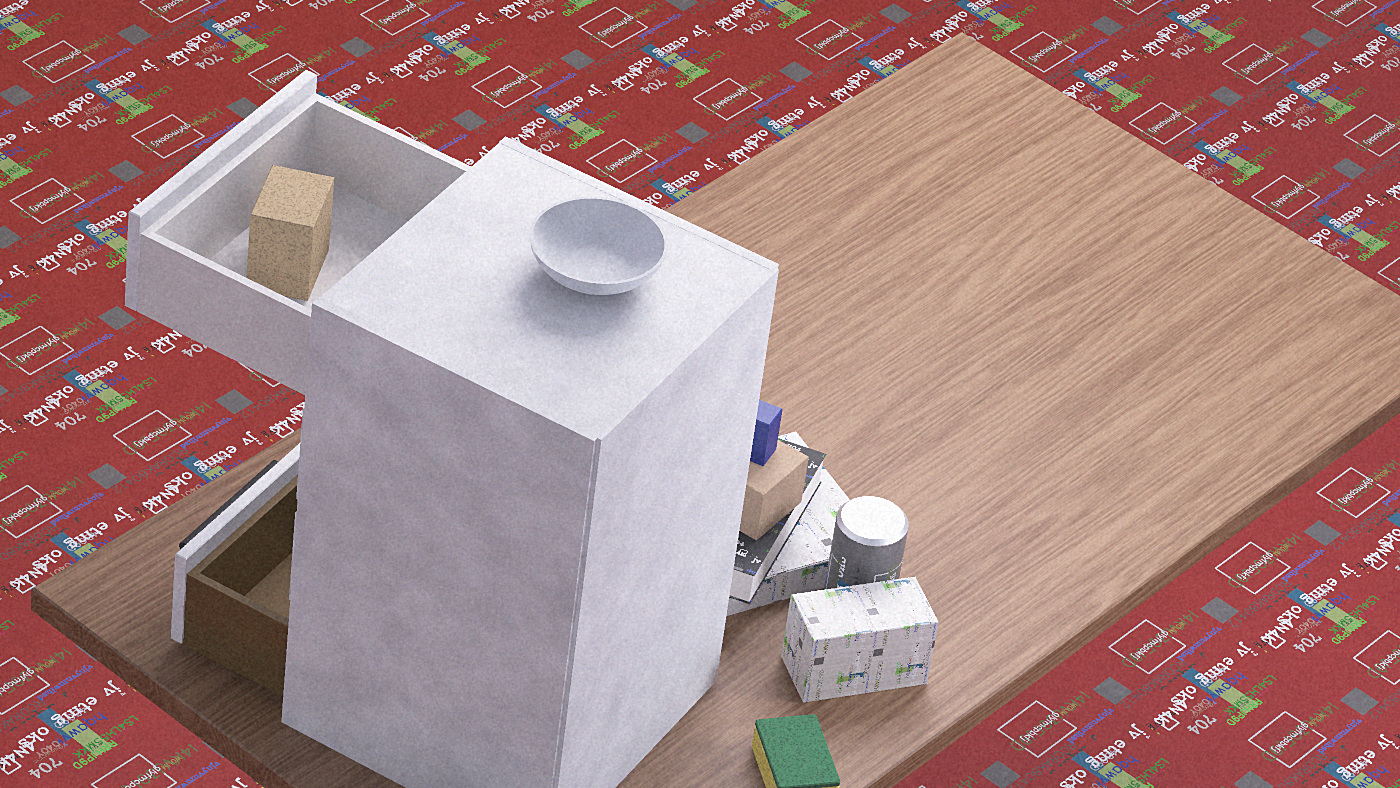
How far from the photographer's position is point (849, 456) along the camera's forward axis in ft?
15.306

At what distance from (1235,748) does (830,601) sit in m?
1.445

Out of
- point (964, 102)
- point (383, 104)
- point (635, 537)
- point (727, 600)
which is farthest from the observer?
point (383, 104)

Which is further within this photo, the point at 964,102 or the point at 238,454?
the point at 238,454

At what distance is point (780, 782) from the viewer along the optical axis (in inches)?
168.08

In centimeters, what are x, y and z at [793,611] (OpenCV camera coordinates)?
(8.4, 19.5, 439.1)

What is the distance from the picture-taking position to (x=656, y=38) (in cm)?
667.3

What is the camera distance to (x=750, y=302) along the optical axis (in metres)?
4.075

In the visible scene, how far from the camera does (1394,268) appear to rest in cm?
645.8

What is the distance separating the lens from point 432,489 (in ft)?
13.257

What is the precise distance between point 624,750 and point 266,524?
1.291 ft

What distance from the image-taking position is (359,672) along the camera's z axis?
421.5 centimetres

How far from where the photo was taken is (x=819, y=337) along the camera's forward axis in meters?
4.797

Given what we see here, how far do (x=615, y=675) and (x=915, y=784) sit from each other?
1499 millimetres

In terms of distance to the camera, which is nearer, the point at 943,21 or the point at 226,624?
the point at 226,624

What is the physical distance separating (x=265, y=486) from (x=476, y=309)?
43.5 centimetres

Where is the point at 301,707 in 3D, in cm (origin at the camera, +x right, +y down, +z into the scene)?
(-34.9, 27.5, 428.2)
